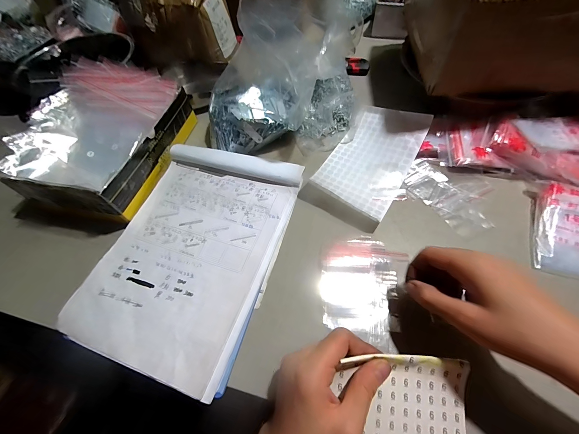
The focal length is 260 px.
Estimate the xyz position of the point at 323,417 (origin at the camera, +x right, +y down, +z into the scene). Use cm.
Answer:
(2.6, 15.4, 20.1)

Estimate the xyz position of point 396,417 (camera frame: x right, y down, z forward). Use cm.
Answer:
(9.5, 18.0, 23.5)

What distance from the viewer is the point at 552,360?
0.179 meters

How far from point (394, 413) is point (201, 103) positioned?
568 mm

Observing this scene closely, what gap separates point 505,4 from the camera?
292mm

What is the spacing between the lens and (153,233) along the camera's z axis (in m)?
0.372

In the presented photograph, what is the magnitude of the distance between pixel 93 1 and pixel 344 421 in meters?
0.901

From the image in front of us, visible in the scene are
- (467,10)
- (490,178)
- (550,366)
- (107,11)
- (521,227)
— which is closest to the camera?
(550,366)

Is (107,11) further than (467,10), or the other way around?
(107,11)

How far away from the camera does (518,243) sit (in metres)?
0.332

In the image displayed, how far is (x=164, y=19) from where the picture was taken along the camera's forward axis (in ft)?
1.636

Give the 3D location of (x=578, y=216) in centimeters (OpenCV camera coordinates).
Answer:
(35.7, 0.0, 32.5)

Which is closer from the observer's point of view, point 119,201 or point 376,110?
point 119,201

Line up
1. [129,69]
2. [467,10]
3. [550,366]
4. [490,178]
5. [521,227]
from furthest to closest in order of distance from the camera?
[129,69]
[490,178]
[521,227]
[467,10]
[550,366]

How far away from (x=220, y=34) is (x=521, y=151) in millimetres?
580

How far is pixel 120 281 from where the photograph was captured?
33.3cm

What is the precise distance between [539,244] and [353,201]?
232 mm

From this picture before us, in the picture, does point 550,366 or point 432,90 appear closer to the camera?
point 550,366

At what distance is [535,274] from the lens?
310 millimetres

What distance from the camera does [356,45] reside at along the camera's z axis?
609 millimetres

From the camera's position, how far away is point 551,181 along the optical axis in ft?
1.135

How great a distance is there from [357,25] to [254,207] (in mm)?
566

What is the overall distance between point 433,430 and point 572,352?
13.2cm
